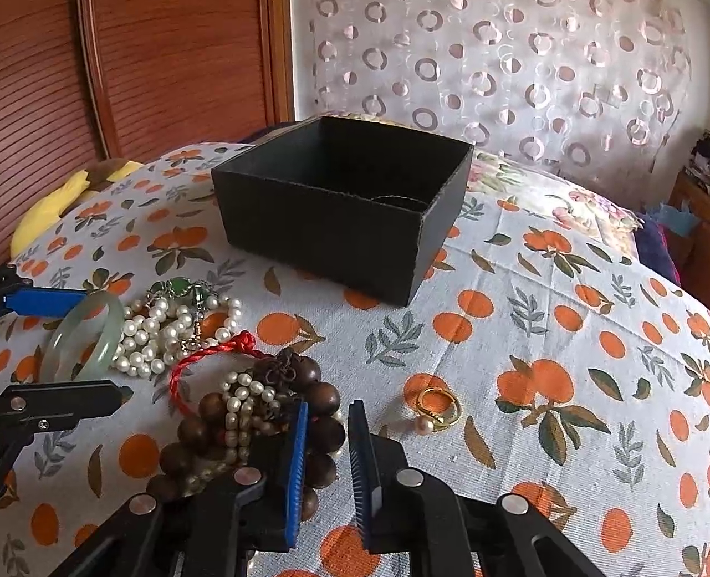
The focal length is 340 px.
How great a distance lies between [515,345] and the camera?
0.532 ft

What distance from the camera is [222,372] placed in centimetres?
14.4

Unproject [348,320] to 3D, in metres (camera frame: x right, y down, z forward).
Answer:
(-0.003, 0.016, 0.171)

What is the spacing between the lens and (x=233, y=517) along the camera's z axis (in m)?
0.056

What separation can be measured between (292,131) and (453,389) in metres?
0.204

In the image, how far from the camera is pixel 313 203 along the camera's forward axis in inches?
6.34

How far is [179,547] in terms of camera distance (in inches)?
2.06

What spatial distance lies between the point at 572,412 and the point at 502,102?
1.980 metres

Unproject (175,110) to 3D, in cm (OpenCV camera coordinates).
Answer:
(-51.7, -55.4, 82.1)

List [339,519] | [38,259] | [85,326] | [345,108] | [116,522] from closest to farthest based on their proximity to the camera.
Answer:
[116,522]
[339,519]
[85,326]
[38,259]
[345,108]

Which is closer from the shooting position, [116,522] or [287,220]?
[116,522]

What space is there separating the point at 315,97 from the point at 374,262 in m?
2.286

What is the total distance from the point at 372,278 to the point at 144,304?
0.130m

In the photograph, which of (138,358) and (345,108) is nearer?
(138,358)

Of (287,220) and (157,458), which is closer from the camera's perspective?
(157,458)

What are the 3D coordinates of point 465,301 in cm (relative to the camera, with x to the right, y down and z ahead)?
(6.2, 0.6, 18.4)

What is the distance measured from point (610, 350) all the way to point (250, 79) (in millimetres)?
1313

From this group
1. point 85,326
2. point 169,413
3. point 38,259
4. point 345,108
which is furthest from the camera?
point 345,108

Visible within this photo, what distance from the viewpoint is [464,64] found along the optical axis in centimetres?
154.6

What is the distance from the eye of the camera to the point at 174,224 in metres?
0.243

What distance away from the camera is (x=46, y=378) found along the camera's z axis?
12.5cm

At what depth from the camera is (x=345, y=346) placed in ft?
0.521

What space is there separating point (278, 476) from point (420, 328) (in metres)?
0.110
